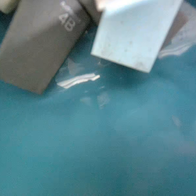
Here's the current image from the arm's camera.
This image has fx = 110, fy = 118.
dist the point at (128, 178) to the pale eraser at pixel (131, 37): 5.9 cm
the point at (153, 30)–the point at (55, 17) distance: 3.9 cm
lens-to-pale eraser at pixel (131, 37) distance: 4.5 cm
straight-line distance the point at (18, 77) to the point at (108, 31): 4.4 cm
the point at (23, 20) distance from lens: 4.0 cm
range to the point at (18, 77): 4.7 cm
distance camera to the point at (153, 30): 4.5 cm
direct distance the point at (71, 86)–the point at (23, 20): 3.3 cm
